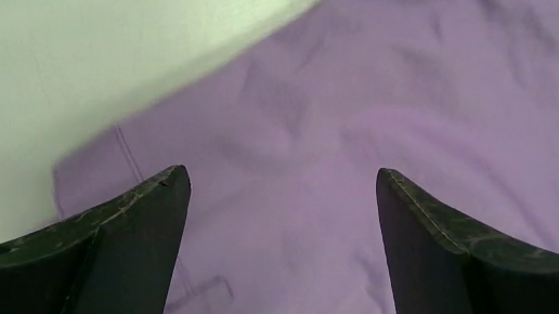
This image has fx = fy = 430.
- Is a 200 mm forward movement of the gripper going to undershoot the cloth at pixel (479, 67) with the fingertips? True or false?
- False.
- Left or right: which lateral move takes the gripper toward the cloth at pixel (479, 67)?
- Right.
